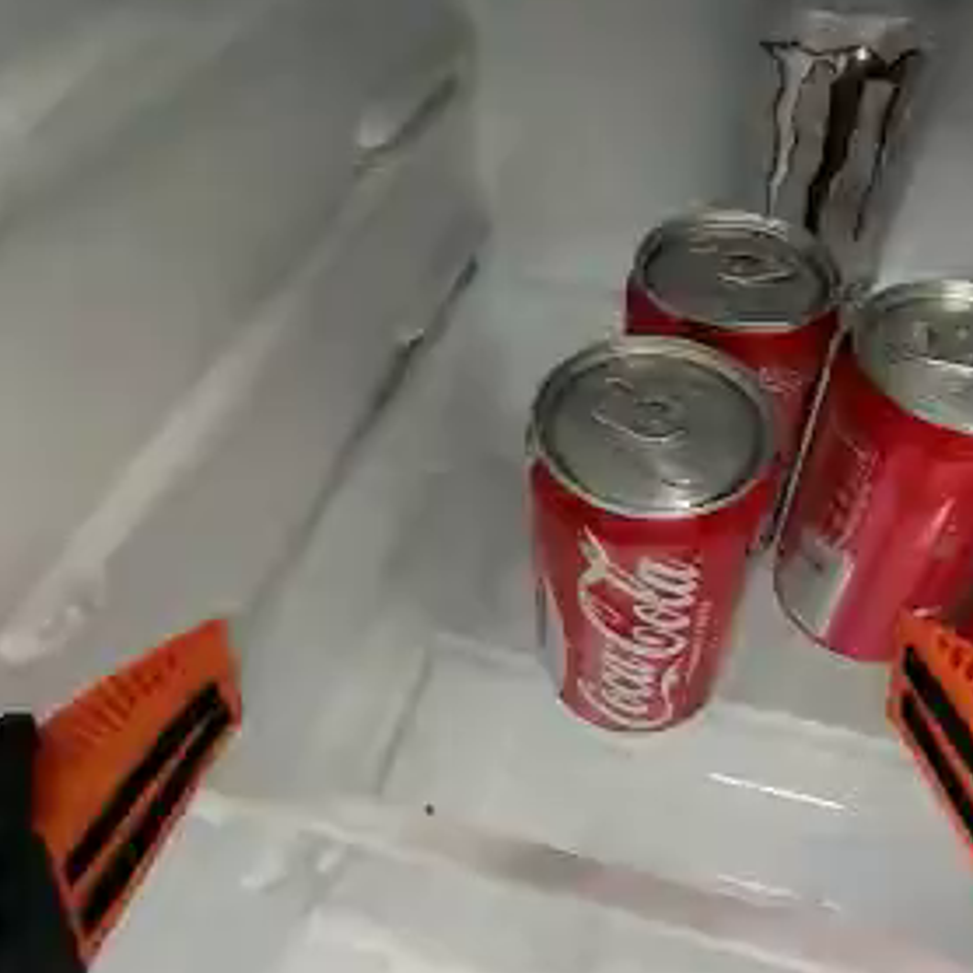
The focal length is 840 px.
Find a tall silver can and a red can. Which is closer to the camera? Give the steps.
Tall silver can: at (838, 92), depth ≈ 25.5 cm
Red can: at (645, 586), depth ≈ 18.2 cm
Depths: 18.2 < 25.5
Closer: red can
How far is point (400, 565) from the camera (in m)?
0.385
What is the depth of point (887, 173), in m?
0.277
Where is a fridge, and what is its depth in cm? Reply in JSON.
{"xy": [243, 246], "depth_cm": 22.6}
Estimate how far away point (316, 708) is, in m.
0.332
